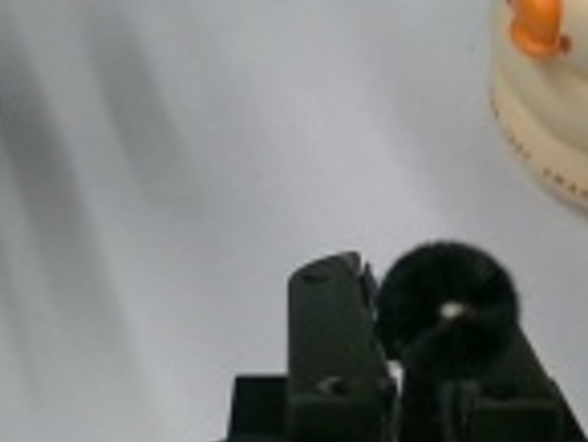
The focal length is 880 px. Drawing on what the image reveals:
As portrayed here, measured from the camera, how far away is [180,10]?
14.86 inches

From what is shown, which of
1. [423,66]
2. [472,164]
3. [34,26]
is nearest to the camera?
[472,164]

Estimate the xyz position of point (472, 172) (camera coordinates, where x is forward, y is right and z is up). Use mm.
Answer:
(312, 63, 17)

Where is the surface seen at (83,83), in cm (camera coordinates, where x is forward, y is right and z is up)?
(36.8, -8.7, 5.7)

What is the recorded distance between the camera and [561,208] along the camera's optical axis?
29.8cm

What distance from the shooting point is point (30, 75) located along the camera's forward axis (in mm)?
375

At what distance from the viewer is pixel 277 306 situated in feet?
0.98

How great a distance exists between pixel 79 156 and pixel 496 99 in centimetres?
16.2

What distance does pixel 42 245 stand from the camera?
0.33 meters

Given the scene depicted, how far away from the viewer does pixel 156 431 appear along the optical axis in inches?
11.26

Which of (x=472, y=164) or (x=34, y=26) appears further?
(x=34, y=26)

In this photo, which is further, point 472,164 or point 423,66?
point 423,66

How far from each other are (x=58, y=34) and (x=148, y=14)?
0.04 metres

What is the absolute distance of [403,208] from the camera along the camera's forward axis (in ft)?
1.02

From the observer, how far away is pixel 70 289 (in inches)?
12.56

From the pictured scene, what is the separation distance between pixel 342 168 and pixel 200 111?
0.211 feet

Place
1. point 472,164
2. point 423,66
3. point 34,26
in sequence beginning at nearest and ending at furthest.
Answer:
point 472,164 → point 423,66 → point 34,26

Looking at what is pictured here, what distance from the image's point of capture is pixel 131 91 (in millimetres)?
360

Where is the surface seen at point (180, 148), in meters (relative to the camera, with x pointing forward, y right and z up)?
(0.342, -0.044, 0.028)

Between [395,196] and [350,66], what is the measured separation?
6.2 centimetres

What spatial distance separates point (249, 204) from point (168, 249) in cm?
3.4

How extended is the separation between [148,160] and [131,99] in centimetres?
3.2

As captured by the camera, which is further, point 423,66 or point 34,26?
point 34,26
